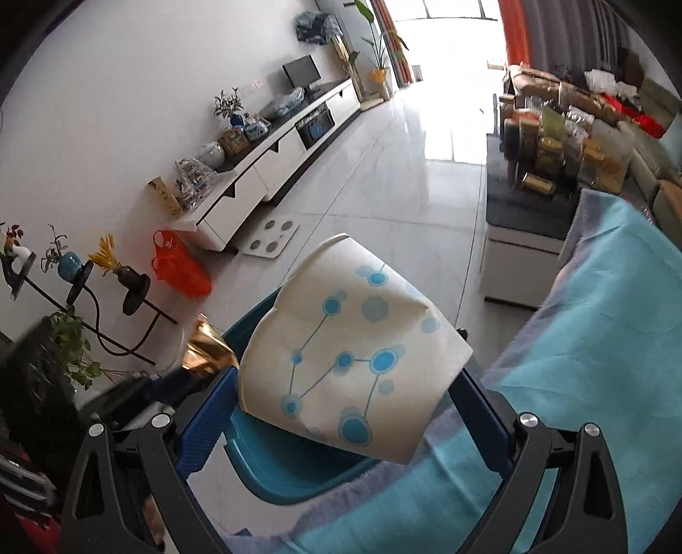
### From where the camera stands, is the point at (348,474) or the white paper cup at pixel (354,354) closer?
the white paper cup at pixel (354,354)

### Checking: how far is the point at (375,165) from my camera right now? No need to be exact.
roughly 157 centimetres

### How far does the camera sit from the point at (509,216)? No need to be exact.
roughly 54 centimetres

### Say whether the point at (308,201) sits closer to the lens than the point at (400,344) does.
no

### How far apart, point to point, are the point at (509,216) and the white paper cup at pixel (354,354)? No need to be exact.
roughly 65 centimetres

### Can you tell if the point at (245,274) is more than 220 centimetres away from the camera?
no

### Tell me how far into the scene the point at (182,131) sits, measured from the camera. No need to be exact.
roughly 117 centimetres

